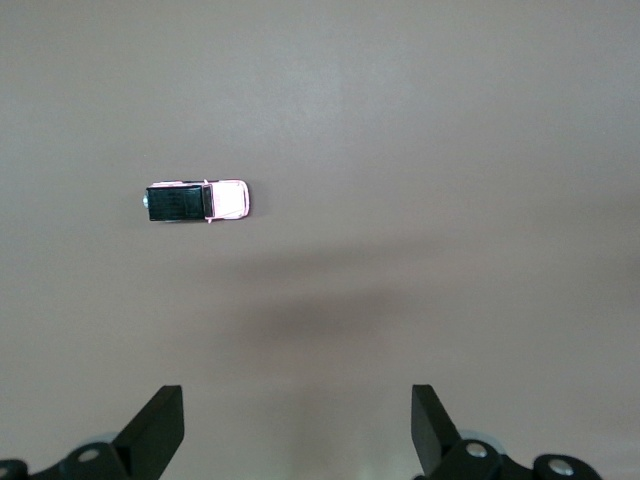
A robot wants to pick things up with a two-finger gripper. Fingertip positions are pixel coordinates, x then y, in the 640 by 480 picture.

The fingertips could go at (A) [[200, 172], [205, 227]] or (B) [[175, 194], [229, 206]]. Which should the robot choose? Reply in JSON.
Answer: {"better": "A", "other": "too_narrow"}

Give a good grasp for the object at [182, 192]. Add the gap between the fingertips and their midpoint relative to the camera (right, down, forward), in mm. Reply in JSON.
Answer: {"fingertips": [[199, 175], [202, 224]], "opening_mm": 66, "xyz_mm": [-163, -59, 516]}

